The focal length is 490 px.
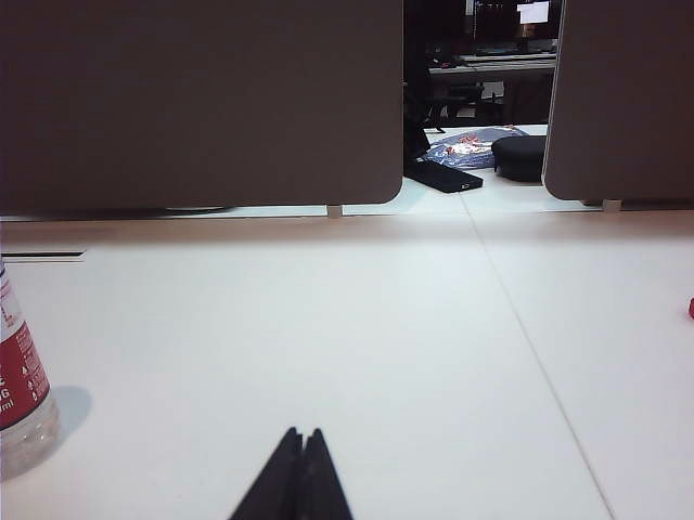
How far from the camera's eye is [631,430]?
32.7 cm

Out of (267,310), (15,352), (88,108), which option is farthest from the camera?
(88,108)

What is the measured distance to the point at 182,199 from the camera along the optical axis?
2.402 feet

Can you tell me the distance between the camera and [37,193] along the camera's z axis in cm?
74.5

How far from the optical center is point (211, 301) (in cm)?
51.4

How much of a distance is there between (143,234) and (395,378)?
0.47m

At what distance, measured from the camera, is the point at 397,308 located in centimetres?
48.5

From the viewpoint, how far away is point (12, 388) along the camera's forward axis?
0.975 feet

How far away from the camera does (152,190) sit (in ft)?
2.39

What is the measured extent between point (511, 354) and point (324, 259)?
0.27 metres

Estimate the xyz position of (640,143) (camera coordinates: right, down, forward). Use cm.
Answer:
(37.6, -15.1, 65.0)

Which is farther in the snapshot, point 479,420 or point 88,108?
point 88,108

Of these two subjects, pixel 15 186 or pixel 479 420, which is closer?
pixel 479 420

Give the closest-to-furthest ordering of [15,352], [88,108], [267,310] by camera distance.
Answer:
[15,352], [267,310], [88,108]

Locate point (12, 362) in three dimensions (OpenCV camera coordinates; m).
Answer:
(-0.203, 0.062, 0.295)

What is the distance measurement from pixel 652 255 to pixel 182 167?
0.62 metres

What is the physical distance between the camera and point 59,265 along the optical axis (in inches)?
24.29

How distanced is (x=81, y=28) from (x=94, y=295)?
0.35 metres

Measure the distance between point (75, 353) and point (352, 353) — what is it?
0.808 ft

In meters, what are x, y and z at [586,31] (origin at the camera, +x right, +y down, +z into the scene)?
(0.281, -0.273, 0.597)

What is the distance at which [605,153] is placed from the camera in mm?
662

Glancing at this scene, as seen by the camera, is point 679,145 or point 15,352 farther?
point 679,145

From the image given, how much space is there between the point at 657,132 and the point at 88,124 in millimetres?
762
